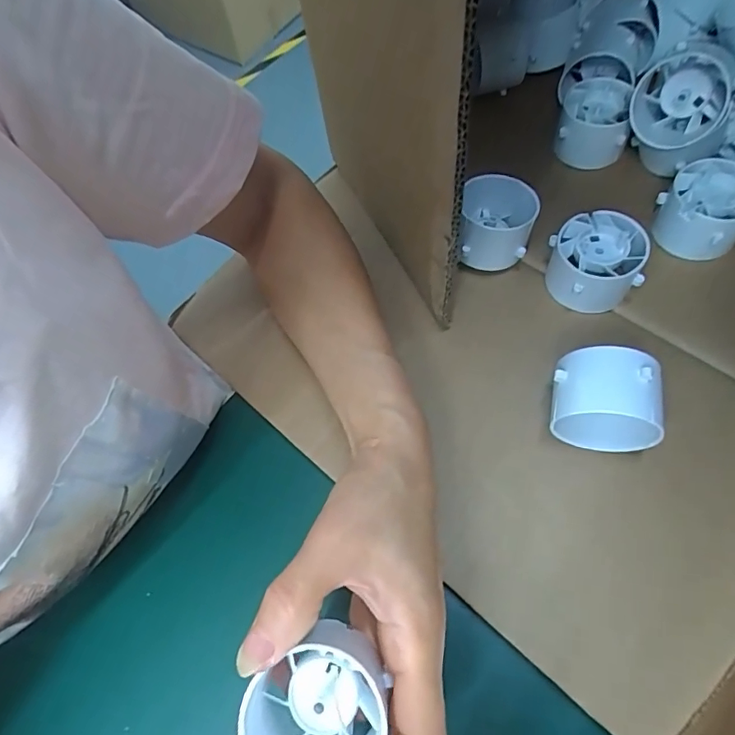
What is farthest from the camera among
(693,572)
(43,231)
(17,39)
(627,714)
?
(693,572)

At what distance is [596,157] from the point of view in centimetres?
33.2

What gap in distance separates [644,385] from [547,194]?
0.240 m

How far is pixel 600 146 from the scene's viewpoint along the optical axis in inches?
12.72

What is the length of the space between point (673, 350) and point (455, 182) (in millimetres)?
171

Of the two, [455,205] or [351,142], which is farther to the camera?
[351,142]

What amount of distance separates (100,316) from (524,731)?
0.254m

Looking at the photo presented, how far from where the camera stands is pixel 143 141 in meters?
0.201

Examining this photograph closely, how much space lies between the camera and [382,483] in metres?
0.196

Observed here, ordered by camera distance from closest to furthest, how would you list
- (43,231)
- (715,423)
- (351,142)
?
(43,231), (715,423), (351,142)

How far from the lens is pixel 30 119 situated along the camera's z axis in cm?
16.3

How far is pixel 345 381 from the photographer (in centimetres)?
24.1

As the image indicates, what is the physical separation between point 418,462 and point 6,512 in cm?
15.0

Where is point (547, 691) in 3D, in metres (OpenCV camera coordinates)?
(0.081, 0.146, 0.219)

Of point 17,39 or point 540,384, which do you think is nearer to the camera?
point 17,39

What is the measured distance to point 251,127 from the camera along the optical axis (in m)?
0.229

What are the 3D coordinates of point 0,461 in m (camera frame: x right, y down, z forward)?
(-0.120, 0.031, 0.159)

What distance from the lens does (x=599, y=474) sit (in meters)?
0.253

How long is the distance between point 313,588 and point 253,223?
0.712ft

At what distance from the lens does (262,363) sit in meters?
0.308

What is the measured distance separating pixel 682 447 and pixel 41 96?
0.319 m

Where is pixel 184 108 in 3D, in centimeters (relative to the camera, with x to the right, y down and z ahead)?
(-7.6, -10.8, 20.3)

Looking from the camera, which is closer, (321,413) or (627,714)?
(627,714)
